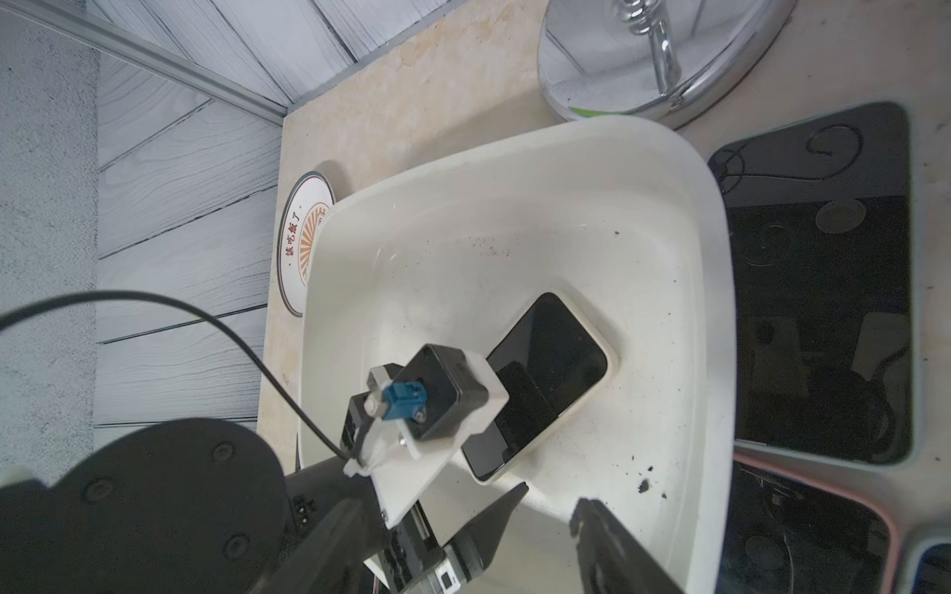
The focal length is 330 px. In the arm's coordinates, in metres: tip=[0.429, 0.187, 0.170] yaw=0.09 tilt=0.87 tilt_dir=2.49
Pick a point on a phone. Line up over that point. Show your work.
Phone: pixel (553, 357)
Spot straight below the gripper: (632, 416)
Gap right in the image ≈ -0.042 m
Gap up in the image ≈ 0.034 m
Image right, in the arm's axes = (cos(yaw), sin(yaw)) = (cos(0.09), sin(0.09)) = (0.996, 0.090)
Image up, in the arm's axes = (-sin(yaw), cos(yaw)) = (-0.090, 0.996)
Move = gap right × image right + gap up × image up = -0.042 × (0.996, 0.090) + 0.034 × (-0.090, 0.996) = (-0.045, 0.030) m
New position = tip + move = (0.429, 0.187) + (-0.045, 0.030) = (0.384, 0.217) m
Distance to move = √((-0.045)² + 0.030²) = 0.054 m
Lined up to begin with (within 0.02 m)? 0.054 ≥ 0.02, so no
